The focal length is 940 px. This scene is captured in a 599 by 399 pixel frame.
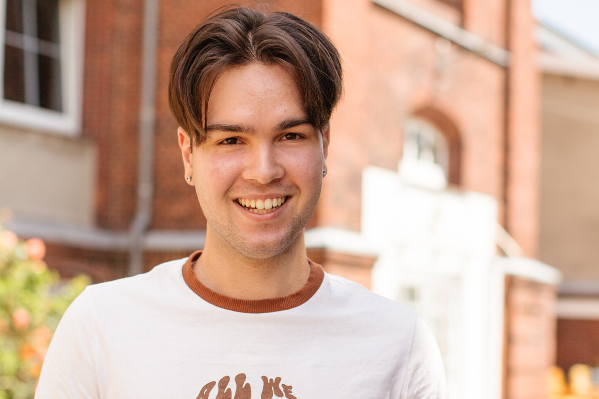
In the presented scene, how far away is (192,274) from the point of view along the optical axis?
212cm

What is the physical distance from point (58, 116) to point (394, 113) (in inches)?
164

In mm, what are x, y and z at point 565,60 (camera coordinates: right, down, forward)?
(5864, -3067, 20651)

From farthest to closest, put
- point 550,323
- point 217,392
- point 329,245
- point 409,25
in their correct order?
1. point 550,323
2. point 409,25
3. point 329,245
4. point 217,392

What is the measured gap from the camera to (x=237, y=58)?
2056 mm

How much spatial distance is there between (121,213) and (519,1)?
23.5 feet

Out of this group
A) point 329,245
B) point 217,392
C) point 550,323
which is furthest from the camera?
point 550,323

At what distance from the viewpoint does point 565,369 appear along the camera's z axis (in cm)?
2113

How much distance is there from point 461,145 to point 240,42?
1180cm

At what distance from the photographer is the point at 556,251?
21798 millimetres

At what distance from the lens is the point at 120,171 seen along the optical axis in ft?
38.6

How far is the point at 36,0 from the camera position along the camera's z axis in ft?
37.0

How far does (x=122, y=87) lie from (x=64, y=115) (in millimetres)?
831

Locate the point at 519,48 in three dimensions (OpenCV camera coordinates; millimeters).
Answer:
(3451, -2364, 14698)

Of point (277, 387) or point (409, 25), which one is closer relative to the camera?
point (277, 387)

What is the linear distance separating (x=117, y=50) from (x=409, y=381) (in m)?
10.5

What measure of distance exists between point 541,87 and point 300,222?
19911 mm

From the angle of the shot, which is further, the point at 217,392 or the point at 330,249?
the point at 330,249

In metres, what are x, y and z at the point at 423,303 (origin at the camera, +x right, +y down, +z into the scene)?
(1.71, 1.43, 12.77)

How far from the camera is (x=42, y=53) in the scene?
1131 centimetres

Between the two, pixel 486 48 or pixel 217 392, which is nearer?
pixel 217 392

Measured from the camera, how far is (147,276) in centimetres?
217

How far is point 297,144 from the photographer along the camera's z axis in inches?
82.3
